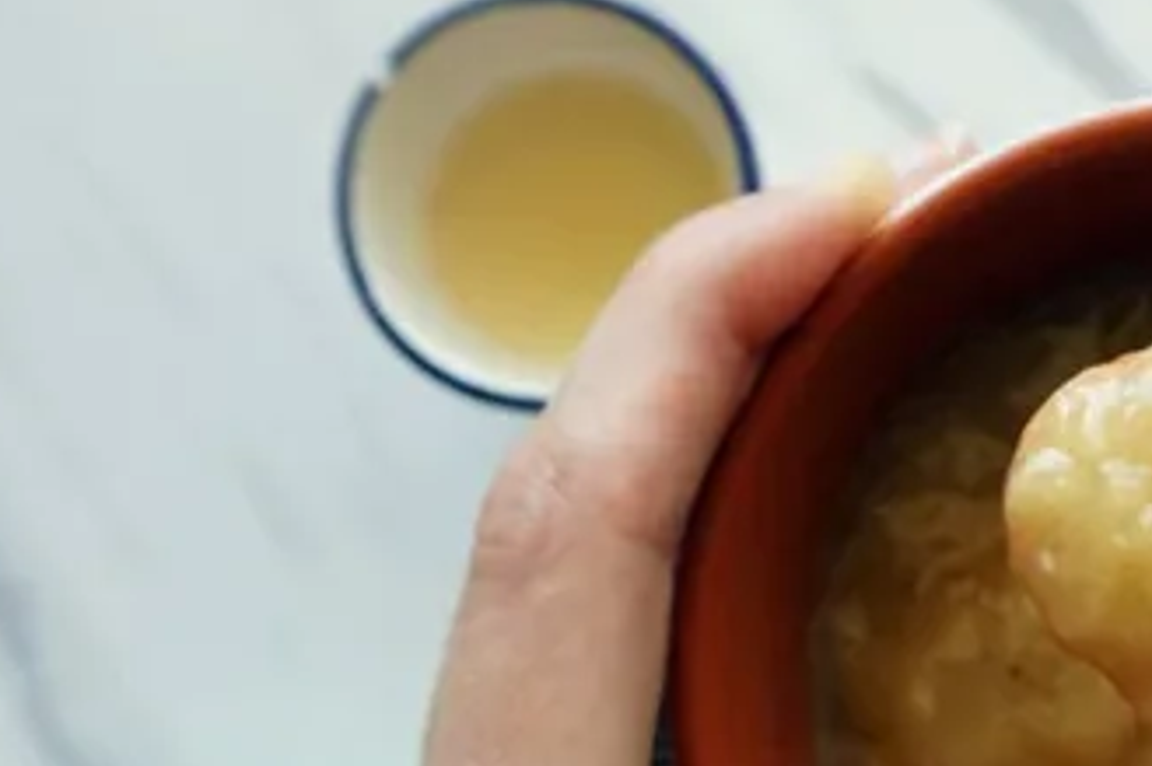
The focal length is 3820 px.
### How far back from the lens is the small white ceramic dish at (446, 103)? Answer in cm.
53.5 centimetres

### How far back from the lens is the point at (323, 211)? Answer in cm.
54.4 centimetres

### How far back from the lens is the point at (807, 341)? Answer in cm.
41.2 centimetres

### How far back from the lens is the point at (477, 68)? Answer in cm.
53.5 centimetres

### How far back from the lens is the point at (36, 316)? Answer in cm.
54.4 centimetres

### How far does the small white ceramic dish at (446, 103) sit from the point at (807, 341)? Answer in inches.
5.7 inches

